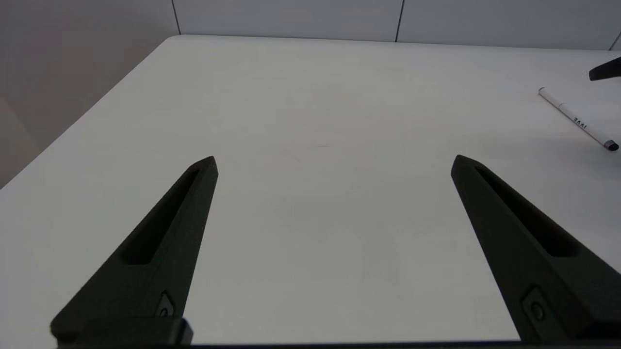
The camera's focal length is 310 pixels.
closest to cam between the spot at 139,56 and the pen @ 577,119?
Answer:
The pen @ 577,119.
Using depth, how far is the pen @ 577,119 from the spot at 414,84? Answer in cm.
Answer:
About 21.5 cm.
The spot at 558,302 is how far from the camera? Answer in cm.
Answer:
About 6.6 cm.
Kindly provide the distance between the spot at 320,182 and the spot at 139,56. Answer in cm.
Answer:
About 55.0 cm.
